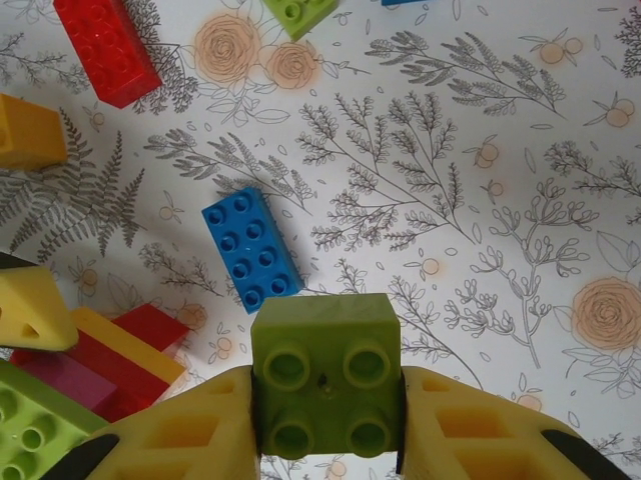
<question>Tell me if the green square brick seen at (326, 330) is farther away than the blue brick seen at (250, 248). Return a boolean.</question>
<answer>False</answer>
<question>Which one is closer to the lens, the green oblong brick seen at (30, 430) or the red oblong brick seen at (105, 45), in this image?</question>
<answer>green oblong brick</answer>
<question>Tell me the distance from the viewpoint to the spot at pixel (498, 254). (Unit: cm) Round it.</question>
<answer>21</answer>
